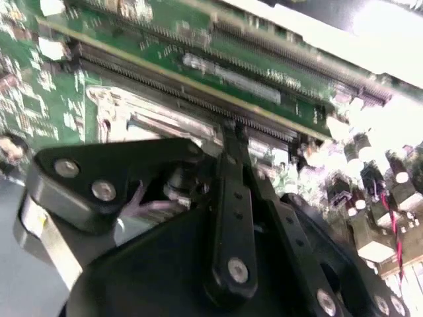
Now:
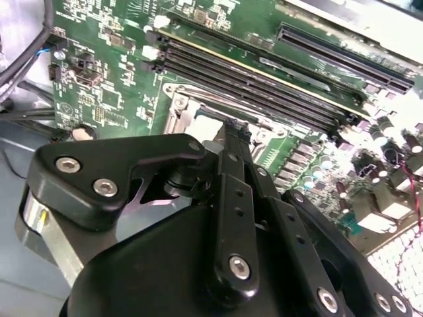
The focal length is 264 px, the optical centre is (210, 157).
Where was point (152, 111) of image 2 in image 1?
[81, 121]
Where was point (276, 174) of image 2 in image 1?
hidden
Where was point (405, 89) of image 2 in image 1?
[382, 101]
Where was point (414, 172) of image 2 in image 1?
[399, 205]
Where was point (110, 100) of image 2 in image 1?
[32, 107]
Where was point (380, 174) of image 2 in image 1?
[357, 205]
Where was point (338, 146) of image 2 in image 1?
[299, 170]
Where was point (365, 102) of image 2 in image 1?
[329, 118]
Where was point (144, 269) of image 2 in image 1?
on the gripper
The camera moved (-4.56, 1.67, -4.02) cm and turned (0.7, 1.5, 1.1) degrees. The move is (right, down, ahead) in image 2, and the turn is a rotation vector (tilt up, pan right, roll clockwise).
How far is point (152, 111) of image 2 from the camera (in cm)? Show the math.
In image 1: (81, 121)
Lens distortion: small
With the camera's turn undone = (81, 121) rotated by (-0.7, -1.5, -1.1) degrees = (72, 126)
Disparity in x = 72 - 152 = -80 px
Pixels from centre = 72 - 210 = -138 px
Depth = (focal length · move right - pixels from centre · move ahead) / disparity = (264 · (-4.56) - (-138) · (-4.02)) / (-80) = (-1203.84 - 554.76) / (-80) = -1758.6 / (-80) = 22.0 cm
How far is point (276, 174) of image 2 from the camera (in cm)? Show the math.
In image 1: hidden, so can't triangulate
Depth ≈ 23.1 cm
